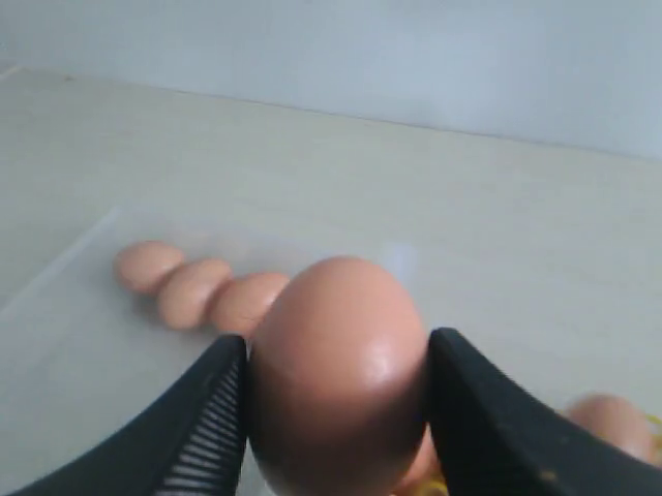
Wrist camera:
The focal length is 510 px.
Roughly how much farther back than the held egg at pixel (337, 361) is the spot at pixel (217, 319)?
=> The distance from the camera to the spot at pixel (217, 319) exceeds that to the held egg at pixel (337, 361) by 9.8 inches.
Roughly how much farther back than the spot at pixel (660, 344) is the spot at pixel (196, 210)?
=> The distance from the camera to the spot at pixel (196, 210) exceeds that to the spot at pixel (660, 344) by 5.7 inches.
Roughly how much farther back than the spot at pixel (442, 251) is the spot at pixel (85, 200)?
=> The distance from the camera to the spot at pixel (85, 200) exceeds that to the spot at pixel (442, 251) by 3.9 inches.
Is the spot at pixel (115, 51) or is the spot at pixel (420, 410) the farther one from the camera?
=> When the spot at pixel (115, 51) and the spot at pixel (420, 410) are compared by camera distance, the farther is the spot at pixel (115, 51).
